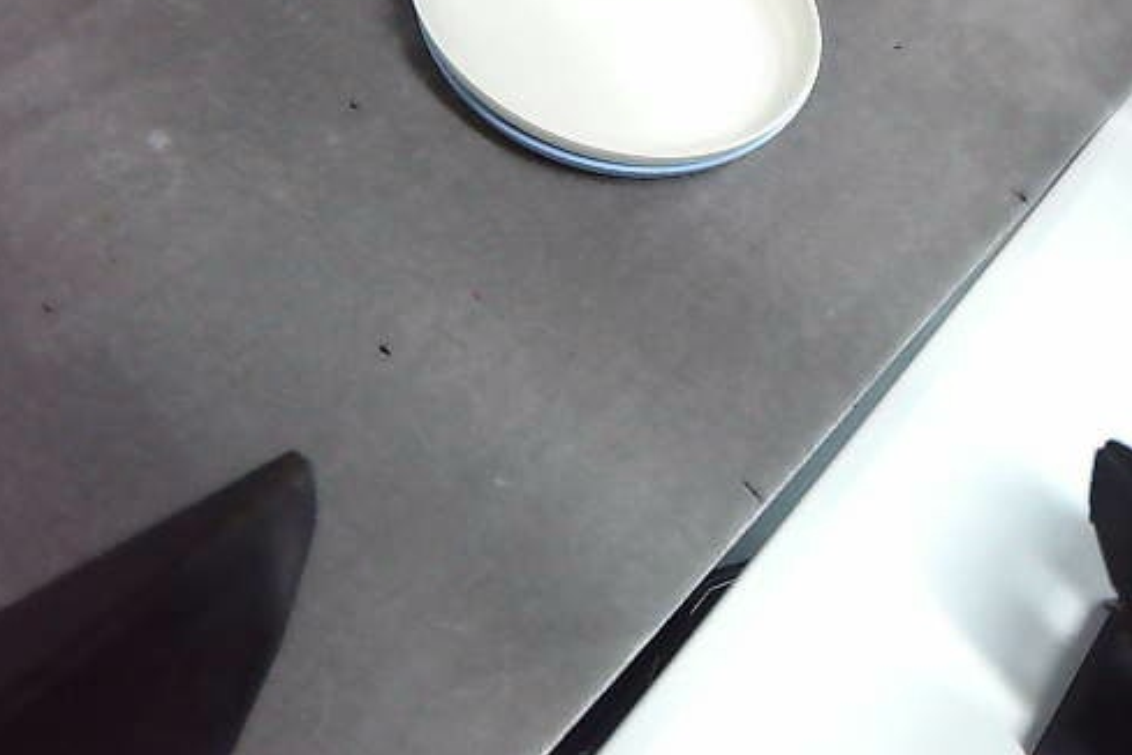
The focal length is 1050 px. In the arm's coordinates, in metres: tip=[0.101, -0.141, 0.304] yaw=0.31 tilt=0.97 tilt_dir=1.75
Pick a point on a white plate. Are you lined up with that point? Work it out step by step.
White plate: at (609, 3)
Going straight down, the gripper lands: below the image
Gap right in the image ≈ -0.002 m
Gap up in the image ≈ 0.349 m
Image right, in the arm's axes = (cos(yaw), sin(yaw)) = (cos(0.31), sin(0.31)) = (0.952, 0.305)
Image up, in the arm's axes = (-sin(yaw), cos(yaw)) = (-0.305, 0.952)
Move = gap right * image right + gap up * image up = -0.002 * (0.952, 0.305) + 0.349 * (-0.305, 0.952) = (-0.108, 0.332) m
Goal = tip + move = (0.101, -0.141) + (-0.108, 0.332) = (-0.007, 0.191) m
Distance to move = sqrt((-0.108)^2 + 0.332^2) = 0.349 m
Lined up (within 0.02 m)? 0.349 >= 0.02, so no
